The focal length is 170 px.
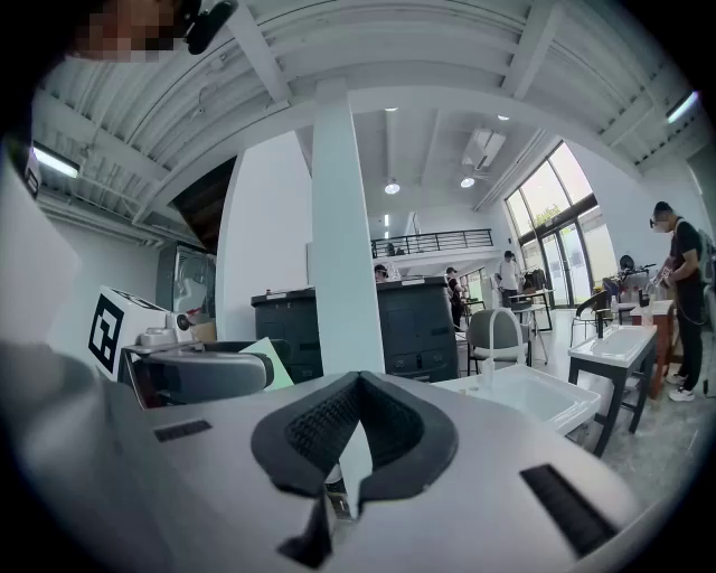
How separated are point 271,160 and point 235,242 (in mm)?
1123

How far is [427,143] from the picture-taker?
3784 millimetres

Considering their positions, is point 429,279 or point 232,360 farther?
point 429,279

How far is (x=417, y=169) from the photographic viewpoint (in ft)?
16.007

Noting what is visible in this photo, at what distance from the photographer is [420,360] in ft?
2.917

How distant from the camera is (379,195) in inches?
233.39

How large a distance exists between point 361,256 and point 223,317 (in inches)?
38.22

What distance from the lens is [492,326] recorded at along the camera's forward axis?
0.587 metres

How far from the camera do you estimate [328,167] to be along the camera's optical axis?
0.642 m

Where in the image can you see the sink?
[526, 397]

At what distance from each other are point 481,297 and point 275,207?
7.375m

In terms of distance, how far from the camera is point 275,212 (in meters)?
1.524

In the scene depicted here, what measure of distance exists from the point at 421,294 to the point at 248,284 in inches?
46.58

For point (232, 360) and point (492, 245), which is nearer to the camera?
point (232, 360)

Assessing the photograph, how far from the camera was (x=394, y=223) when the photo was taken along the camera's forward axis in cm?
640.3

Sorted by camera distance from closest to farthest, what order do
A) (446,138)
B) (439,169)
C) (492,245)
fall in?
(446,138)
(439,169)
(492,245)

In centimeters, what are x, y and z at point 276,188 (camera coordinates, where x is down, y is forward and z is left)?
(-105.5, 155.7, 89.4)

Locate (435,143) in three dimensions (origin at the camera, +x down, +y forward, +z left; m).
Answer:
(-4.064, 3.708, -2.146)
